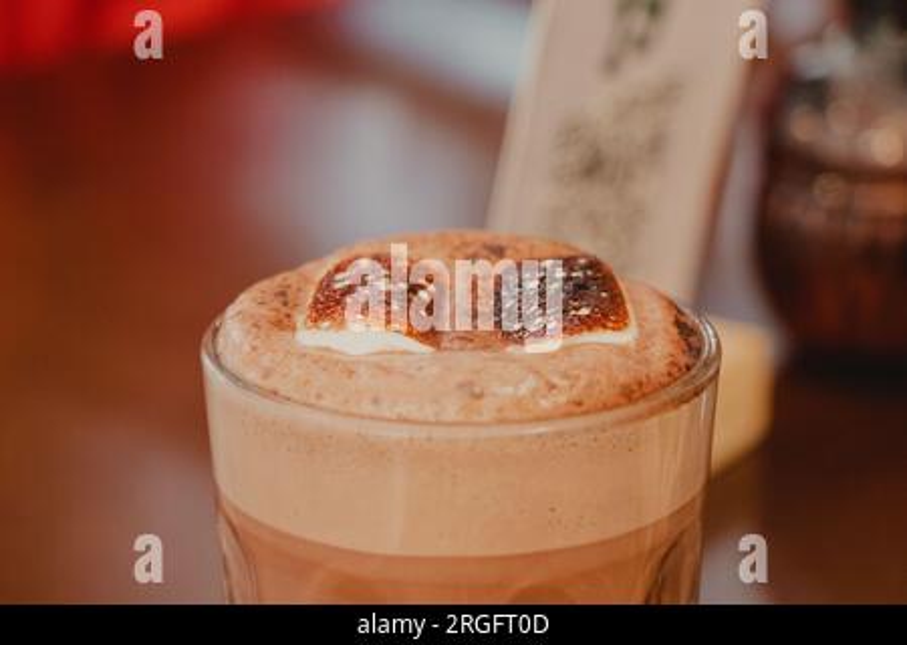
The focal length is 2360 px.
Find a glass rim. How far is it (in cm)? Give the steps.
Position in the image: (508, 426)
Opposite edges: (202, 361), (714, 377)
Span in the image = √((714 - 202)² + (377 - 361)²) = 512 px
Actual span ≈ 8.3 cm
Distance = focal length · actual span / span in the image = 2360 · 8.3 / 512 = 38.3 cm
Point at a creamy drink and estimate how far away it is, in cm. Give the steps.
Position in the image: (460, 438)
Opposite edges: (210, 434), (710, 438)
Span in the image = √((710 - 210)² + (438 - 434)²) = 500 px
Actual span ≈ 8.0 cm
Distance = focal length · actual span / span in the image = 2360 · 8.0 / 500 = 37.8 cm
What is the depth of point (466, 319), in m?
0.39
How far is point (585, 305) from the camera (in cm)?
39.1
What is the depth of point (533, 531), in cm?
37.7
